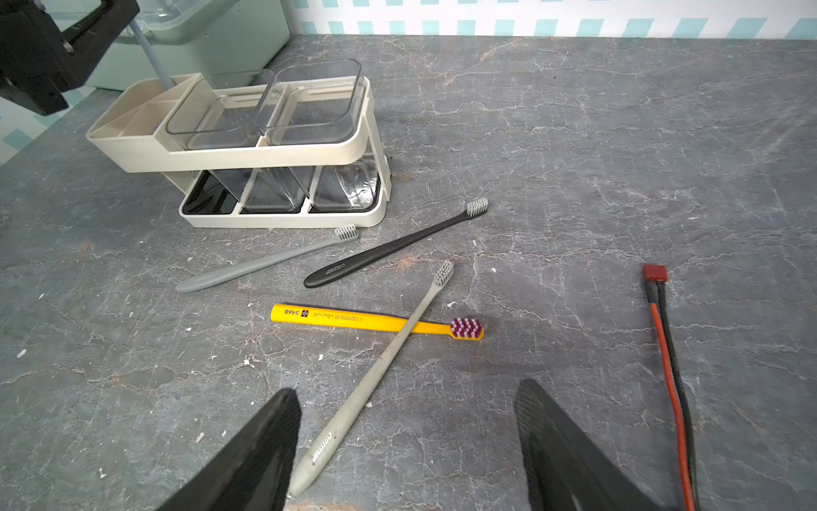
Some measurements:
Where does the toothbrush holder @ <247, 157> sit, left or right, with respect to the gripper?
left
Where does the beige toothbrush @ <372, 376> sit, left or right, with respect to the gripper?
left
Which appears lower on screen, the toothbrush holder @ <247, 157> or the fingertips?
the fingertips
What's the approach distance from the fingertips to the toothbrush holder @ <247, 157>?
around 16.9 cm
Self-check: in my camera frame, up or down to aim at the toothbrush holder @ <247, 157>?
up
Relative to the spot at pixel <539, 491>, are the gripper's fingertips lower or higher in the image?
higher
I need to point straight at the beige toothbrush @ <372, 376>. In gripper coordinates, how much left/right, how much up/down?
left: 2.3 cm / down: 8.6 cm
